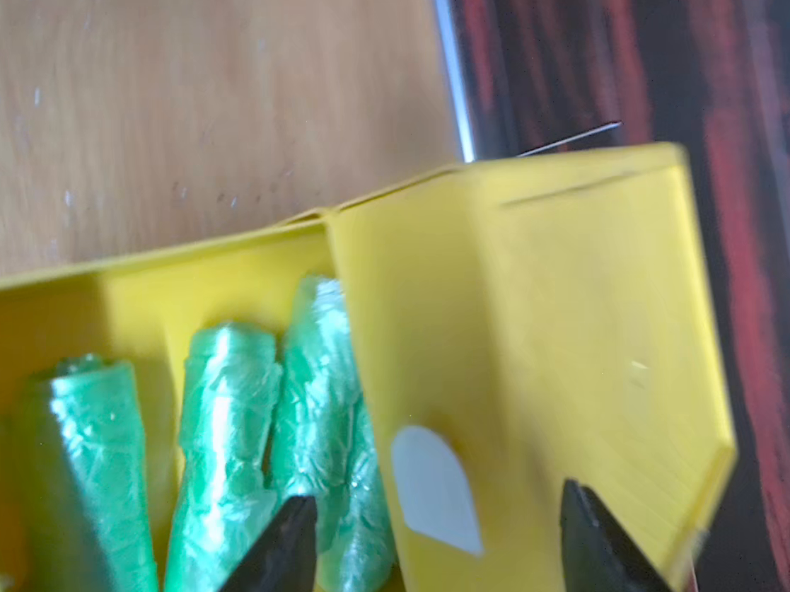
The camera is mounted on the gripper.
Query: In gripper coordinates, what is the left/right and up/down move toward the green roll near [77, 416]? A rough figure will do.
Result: left: 12 cm and down: 3 cm
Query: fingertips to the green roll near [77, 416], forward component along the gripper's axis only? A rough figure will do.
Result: about 5 cm
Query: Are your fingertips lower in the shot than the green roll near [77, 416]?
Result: yes
